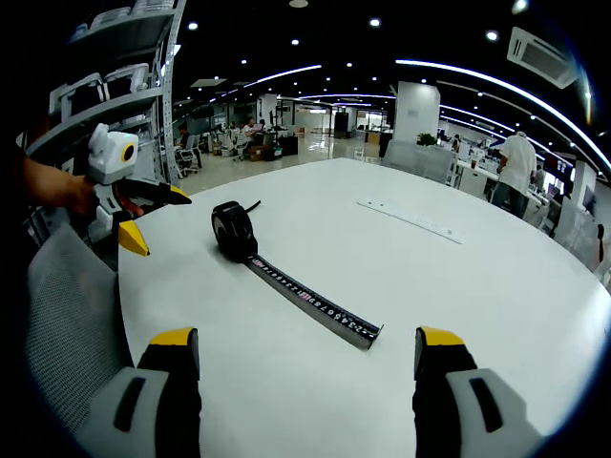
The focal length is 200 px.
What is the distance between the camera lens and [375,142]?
17.351 feet

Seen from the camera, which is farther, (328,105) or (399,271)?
(328,105)

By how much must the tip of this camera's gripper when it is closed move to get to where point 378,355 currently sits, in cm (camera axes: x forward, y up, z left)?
(5.8, -7.0, -7.2)

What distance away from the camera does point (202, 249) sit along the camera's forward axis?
0.338 m

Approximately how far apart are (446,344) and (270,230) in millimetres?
364

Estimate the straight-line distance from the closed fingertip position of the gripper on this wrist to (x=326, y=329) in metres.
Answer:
0.103

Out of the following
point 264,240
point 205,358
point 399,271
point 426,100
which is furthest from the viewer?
point 426,100

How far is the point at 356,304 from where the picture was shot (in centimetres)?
24.7

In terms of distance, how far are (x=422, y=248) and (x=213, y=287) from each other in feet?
1.251

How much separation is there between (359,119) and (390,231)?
6133 mm

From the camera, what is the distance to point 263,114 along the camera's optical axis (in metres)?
5.318

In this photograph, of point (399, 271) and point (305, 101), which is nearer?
point (399, 271)

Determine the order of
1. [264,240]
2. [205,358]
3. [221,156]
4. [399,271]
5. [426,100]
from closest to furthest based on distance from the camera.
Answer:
[205,358] < [399,271] < [264,240] < [426,100] < [221,156]

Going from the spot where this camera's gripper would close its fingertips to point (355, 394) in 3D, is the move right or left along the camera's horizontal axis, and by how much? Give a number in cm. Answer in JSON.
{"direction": "right", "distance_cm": 4.0}

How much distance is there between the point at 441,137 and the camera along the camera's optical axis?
4.384 meters

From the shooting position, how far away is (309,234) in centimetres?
39.4

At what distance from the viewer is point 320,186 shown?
2.135 feet

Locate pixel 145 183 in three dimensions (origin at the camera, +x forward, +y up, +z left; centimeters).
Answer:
(22.8, 8.0, 25.3)

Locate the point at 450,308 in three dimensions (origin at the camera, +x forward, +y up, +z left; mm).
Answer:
(229, -107, -206)

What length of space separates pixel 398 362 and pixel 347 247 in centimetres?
22.1

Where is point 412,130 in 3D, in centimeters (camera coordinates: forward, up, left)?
(427.5, 276.6, -271.7)

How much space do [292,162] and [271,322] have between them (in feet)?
13.820

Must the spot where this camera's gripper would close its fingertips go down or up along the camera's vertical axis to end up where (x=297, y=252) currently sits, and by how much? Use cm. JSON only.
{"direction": "up", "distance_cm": 3.3}

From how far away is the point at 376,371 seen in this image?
16.6 cm

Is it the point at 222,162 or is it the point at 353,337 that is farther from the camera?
the point at 222,162

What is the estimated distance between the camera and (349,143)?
5.174m

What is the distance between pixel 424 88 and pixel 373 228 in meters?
5.862
